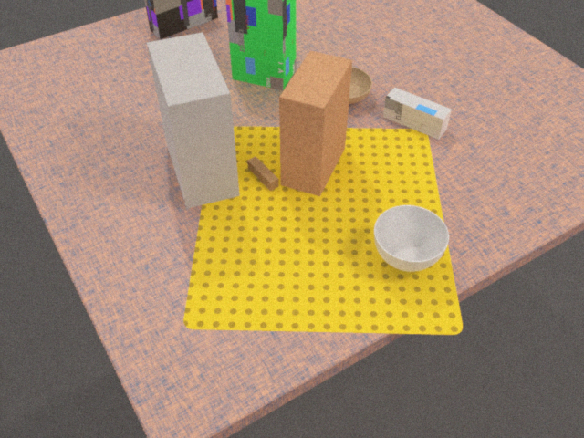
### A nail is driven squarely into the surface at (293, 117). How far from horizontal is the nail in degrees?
0

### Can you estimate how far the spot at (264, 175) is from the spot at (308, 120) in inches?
5.5

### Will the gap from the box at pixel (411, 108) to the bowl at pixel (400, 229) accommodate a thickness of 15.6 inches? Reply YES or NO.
NO.

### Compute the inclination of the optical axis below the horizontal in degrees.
48

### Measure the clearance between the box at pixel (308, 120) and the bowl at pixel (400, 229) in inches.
4.5

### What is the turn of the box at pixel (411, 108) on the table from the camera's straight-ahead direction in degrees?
56

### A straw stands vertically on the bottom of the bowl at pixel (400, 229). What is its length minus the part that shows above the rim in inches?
1.9

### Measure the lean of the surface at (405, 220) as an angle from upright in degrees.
24

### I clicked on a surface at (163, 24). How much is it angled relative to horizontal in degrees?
90

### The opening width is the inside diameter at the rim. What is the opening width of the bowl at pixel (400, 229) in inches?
3.7

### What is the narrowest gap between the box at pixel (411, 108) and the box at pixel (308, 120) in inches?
4.1

